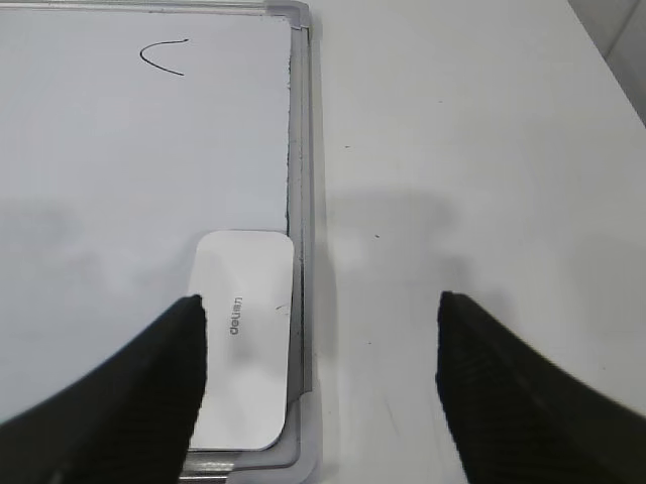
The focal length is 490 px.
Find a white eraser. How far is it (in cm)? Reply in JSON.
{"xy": [248, 333], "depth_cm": 28.5}
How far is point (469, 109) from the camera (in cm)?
47.3
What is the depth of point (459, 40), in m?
0.539
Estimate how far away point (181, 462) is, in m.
0.103
